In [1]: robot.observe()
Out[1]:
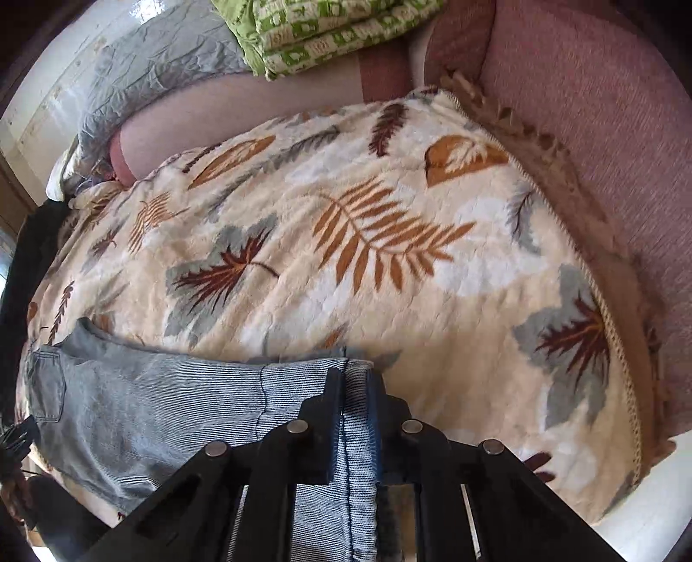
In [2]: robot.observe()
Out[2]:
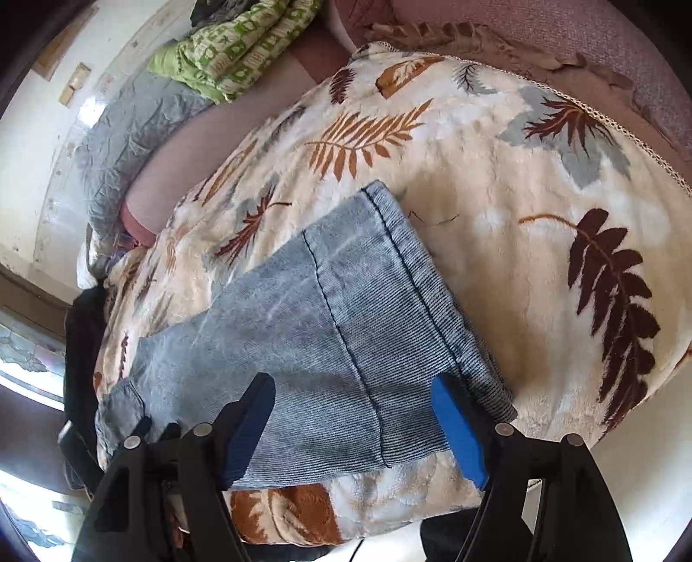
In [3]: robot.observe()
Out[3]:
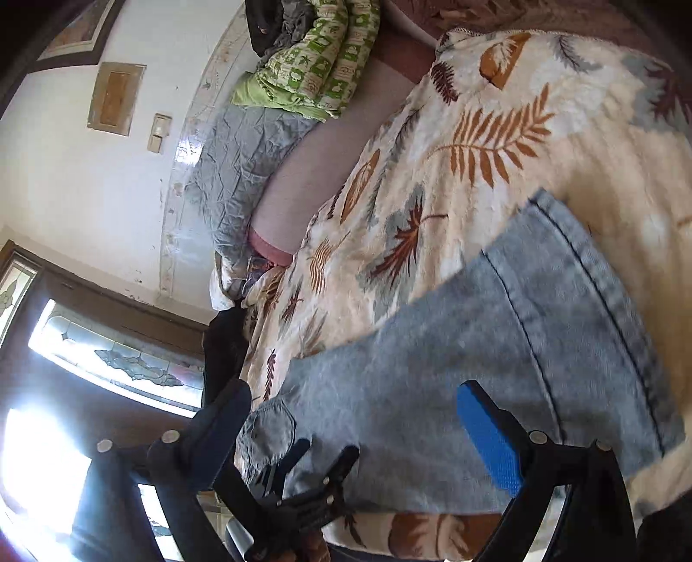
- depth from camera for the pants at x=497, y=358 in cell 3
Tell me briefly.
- Close to 0.136 meters.
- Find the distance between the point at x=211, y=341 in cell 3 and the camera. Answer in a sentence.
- I'd estimate 0.853 meters.
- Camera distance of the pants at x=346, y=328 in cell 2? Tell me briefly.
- About 0.142 meters.
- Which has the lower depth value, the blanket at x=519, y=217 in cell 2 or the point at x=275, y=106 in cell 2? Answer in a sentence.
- The blanket at x=519, y=217 in cell 2 is closest.
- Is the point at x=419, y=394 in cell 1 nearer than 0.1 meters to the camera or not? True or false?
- False
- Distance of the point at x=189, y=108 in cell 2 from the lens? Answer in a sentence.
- It's about 0.404 meters away.
